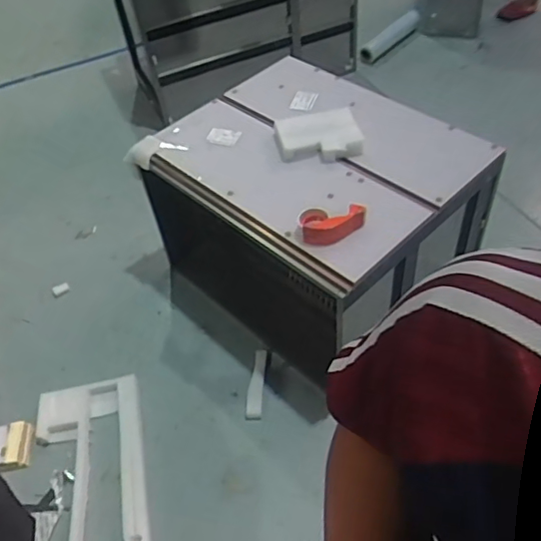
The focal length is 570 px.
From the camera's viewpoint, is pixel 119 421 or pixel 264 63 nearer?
pixel 119 421

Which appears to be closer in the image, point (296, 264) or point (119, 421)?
point (296, 264)

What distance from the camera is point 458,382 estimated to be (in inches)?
11.27

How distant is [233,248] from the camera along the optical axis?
2.04m

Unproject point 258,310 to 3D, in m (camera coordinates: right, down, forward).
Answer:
(-0.042, 0.137, 1.935)

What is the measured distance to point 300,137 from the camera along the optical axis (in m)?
1.65

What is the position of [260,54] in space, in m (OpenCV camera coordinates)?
(-0.048, -0.981, 2.584)

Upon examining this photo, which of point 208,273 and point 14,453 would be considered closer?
point 14,453

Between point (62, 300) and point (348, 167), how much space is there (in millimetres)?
1216

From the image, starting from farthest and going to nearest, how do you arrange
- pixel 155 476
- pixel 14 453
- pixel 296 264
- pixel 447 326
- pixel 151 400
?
1. pixel 151 400
2. pixel 155 476
3. pixel 296 264
4. pixel 14 453
5. pixel 447 326

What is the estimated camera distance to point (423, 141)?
159.7cm

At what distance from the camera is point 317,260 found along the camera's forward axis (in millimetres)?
1423

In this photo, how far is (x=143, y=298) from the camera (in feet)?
6.82

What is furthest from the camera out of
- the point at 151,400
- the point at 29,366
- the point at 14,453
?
the point at 29,366

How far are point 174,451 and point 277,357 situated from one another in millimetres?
435

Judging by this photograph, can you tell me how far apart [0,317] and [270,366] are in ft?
3.38

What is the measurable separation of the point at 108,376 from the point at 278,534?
72.6 centimetres

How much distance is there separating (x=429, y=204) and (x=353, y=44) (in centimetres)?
150.1

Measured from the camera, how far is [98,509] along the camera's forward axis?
161.7cm

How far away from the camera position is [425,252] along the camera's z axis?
5.347ft

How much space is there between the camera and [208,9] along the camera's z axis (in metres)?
2.41

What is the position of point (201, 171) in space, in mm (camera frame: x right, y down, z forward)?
(-203, -291, 1669)

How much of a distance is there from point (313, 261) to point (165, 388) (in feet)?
2.34
